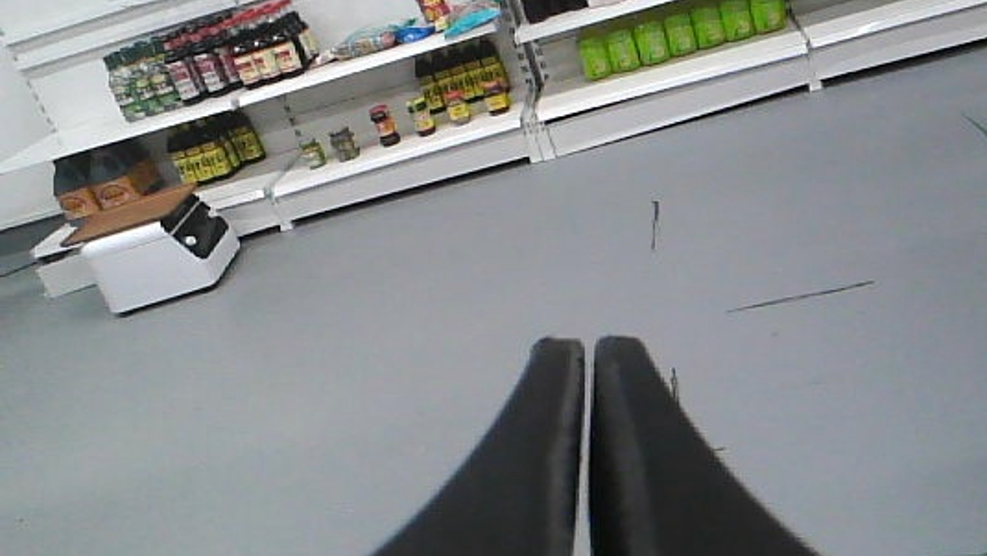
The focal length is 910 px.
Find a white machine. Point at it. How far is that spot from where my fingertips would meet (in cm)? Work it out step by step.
Where the fingertips would meet: pixel (585, 408), depth: about 12.0 cm
White machine: pixel (178, 250), depth: about 278.8 cm
Ahead = object depth - fingertip depth = 278.8 - 12.0 = 266.8 cm
Right of the fingertips: about -122.9 cm
Down from the fingertips: about 18.0 cm
Total distance = sqrt(ahead^2 + right^2 + down^2) = sqrt(266.8^2 + (-122.9)^2 + 18.0^2) = 294.3 cm
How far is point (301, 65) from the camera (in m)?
3.04
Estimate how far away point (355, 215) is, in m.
3.07
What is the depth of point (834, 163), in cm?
237.0
